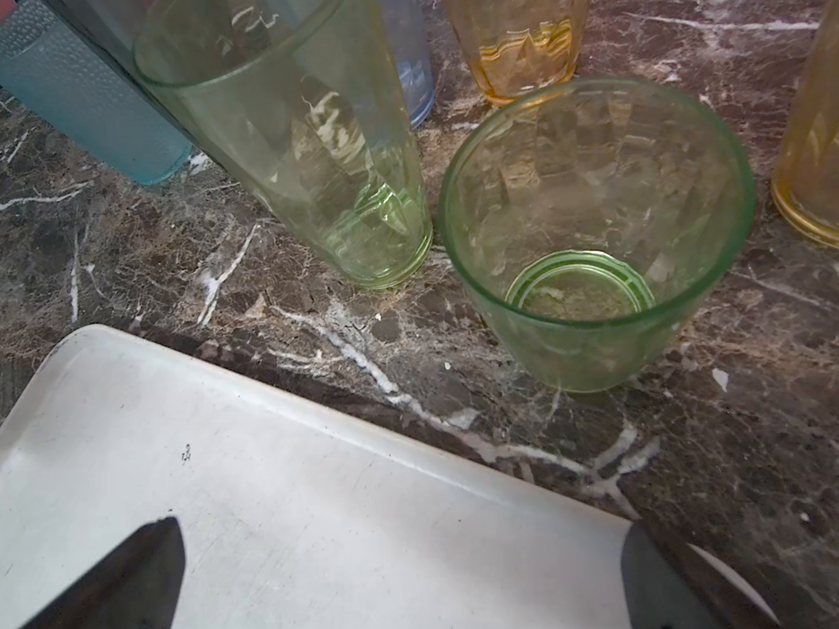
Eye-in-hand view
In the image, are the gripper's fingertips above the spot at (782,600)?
yes
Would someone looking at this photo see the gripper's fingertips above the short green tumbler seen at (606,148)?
no
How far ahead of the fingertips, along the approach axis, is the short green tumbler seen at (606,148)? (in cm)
10.5
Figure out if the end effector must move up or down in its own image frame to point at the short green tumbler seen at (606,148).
up
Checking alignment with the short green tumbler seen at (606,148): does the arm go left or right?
right
